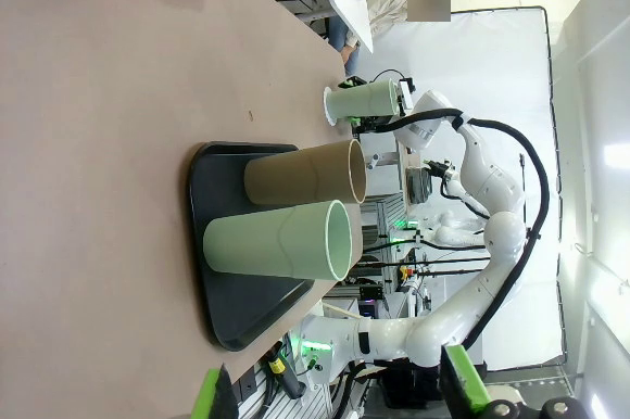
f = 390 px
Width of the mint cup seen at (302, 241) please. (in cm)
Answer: 7.1
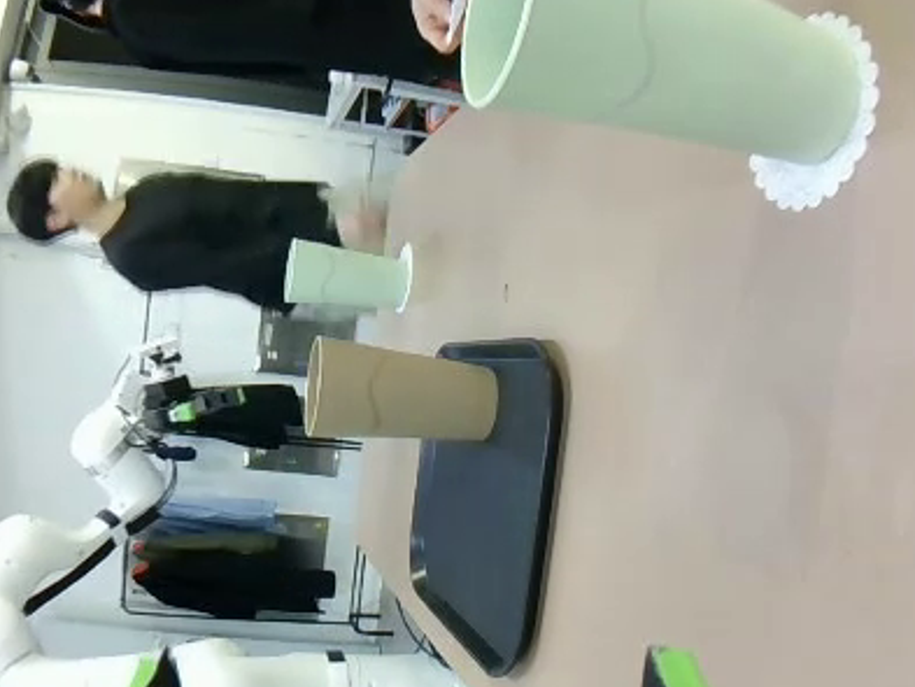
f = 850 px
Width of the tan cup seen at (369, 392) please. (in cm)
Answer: 7.0
